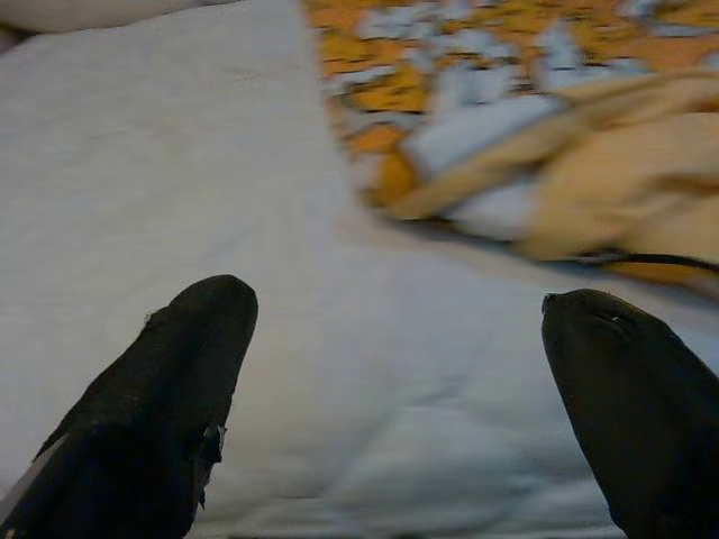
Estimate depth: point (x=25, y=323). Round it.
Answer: approx. 38 cm
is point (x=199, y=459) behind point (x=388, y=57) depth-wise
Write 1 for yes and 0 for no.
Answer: 0
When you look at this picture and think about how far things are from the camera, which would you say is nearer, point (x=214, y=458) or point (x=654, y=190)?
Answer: point (x=214, y=458)
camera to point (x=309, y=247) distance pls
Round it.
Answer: approx. 40 cm
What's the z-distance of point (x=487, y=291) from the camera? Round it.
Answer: approx. 34 cm
